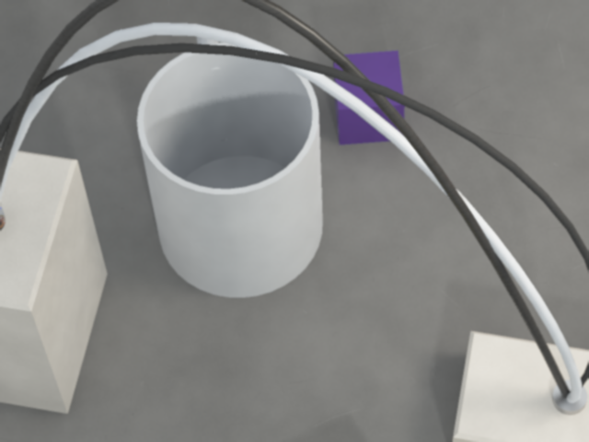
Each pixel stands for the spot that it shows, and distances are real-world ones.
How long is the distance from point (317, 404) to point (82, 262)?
0.469 feet

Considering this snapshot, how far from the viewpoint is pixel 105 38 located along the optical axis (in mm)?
750

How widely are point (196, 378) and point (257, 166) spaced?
0.13 meters

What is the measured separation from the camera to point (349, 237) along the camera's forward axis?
0.97 meters

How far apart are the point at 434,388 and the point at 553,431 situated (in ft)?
0.24

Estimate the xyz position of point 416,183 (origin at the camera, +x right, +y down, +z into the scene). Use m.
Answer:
(0.068, -0.021, 0.986)

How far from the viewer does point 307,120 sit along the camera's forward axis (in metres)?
0.91

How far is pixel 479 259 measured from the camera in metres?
0.96

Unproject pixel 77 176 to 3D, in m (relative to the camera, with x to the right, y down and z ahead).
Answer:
(-0.106, -0.022, 0.865)

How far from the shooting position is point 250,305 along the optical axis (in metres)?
0.95

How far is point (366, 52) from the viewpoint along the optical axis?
98.7cm

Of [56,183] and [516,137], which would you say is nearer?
[56,183]

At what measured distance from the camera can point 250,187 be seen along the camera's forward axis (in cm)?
86.1

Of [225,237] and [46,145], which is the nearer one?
[225,237]

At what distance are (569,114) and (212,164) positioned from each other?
8.08 inches

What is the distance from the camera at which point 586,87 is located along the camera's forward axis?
3.329ft

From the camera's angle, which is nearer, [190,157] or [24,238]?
[24,238]
